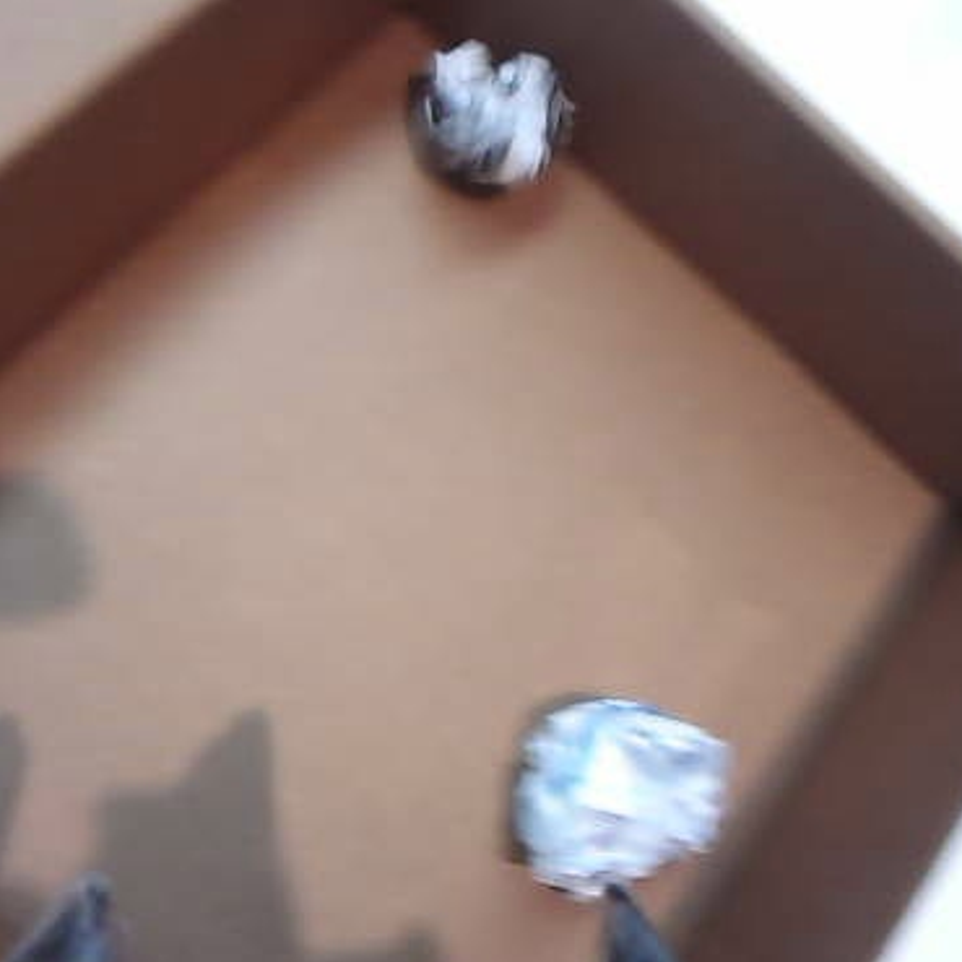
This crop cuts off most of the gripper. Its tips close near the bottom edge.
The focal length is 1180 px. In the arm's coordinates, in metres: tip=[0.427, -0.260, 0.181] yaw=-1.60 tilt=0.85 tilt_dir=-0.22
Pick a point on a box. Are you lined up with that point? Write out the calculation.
Box: pixel (152, 518)
Spot straight below the gripper: (260, 881)
Gap right in the image ≈ -0.027 m
Gap up in the image ≈ 0.068 m
Image right, in the arm's axes = (cos(yaw), sin(yaw)) = (cos(-1.60), sin(-1.60)) = (-0.029, -1.000)
Image up, in the arm's axes = (-sin(yaw), cos(yaw)) = (1.000, -0.029)
Move = gap right × image right + gap up × image up = -0.027 × (-0.029, -1.000) + 0.068 × (1.000, -0.029) = (0.069, 0.025) m
Target = tip + move = (0.427, -0.260) + (0.069, 0.025) = (0.496, -0.235) m
Length of the move = √(0.069² + 0.025²) = 0.073 m
Lined up (within 0.02 m)? 0.073 ≥ 0.02, so no
